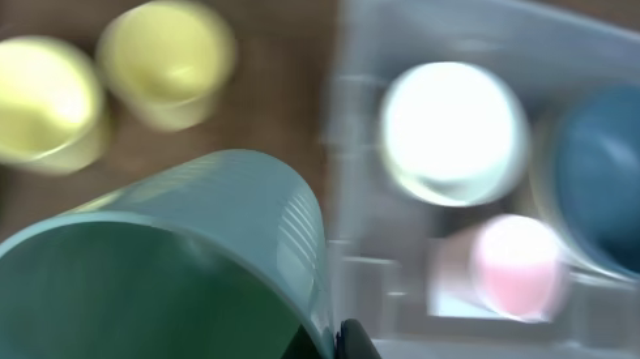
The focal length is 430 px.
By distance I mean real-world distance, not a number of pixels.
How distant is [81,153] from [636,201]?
19.32 inches

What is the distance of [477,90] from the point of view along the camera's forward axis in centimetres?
36.6

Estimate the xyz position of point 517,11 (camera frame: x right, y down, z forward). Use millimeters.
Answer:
(144, -123, 310)

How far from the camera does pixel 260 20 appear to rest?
0.404 metres

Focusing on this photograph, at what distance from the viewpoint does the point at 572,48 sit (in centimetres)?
34.6

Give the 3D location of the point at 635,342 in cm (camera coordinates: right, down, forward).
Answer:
(32.9, 17.0, 43.2)

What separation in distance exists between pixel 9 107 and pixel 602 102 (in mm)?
476

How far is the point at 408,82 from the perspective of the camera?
34.9 centimetres

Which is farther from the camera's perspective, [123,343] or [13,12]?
[13,12]

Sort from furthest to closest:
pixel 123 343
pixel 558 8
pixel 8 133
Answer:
1. pixel 558 8
2. pixel 8 133
3. pixel 123 343

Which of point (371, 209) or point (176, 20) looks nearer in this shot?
point (176, 20)

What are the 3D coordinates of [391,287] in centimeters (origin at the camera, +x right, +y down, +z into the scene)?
(6.4, 9.8, 37.9)

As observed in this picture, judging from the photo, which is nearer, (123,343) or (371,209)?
(123,343)

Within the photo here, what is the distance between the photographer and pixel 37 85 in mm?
298

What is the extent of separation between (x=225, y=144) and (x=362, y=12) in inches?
6.31

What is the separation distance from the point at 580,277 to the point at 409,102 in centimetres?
26.6

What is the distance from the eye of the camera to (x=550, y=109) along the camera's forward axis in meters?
0.377

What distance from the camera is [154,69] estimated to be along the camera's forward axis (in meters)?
0.336

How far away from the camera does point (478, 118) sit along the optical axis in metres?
0.373

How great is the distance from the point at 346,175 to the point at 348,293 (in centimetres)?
10.6

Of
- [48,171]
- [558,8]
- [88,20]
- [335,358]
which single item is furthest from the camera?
[558,8]

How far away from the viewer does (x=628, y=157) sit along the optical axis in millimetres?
414

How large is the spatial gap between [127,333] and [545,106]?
395 mm
